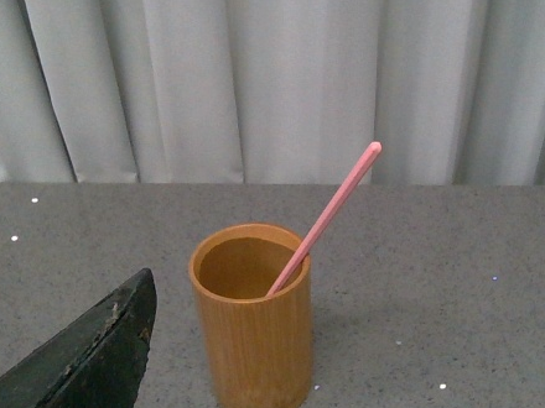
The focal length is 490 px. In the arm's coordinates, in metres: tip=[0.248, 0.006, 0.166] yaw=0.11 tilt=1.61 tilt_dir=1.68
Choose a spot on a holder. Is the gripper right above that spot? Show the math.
Holder: pixel (253, 320)
Where the gripper would land: below the image
Error right in the image: about -0.048 m
Error up in the image: about 0.151 m
Image right, in the arm's axes = (cos(yaw), sin(yaw)) = (cos(0.11), sin(0.11)) = (0.994, 0.110)
Image up, in the arm's axes = (-sin(yaw), cos(yaw)) = (-0.110, 0.994)
Move = error right * image right + error up * image up = -0.048 * (0.994, 0.110) + 0.151 * (-0.110, 0.994) = (-0.064, 0.145) m
Goal = tip + move = (0.248, 0.006) + (-0.064, 0.145) = (0.184, 0.151) m
Length of the move = sqrt((-0.064)^2 + 0.145^2) = 0.158 m
Lined up (within 0.02 m)? 0.158 >= 0.02, so no
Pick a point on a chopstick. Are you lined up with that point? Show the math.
Chopstick: pixel (327, 219)
Where the gripper would land: below the image
Error right in the image: about 0.000 m
Error up in the image: about 0.186 m
Image right, in the arm's axes = (cos(yaw), sin(yaw)) = (cos(0.11), sin(0.11)) = (0.994, 0.110)
Image up, in the arm's axes = (-sin(yaw), cos(yaw)) = (-0.110, 0.994)
Move = error right * image right + error up * image up = 0.000 * (0.994, 0.110) + 0.186 * (-0.110, 0.994) = (-0.020, 0.185) m
Goal = tip + move = (0.248, 0.006) + (-0.020, 0.185) = (0.228, 0.191) m
Length of the move = sqrt((-0.020)^2 + 0.185^2) = 0.186 m
Lined up (within 0.02 m)? 0.186 >= 0.02, so no
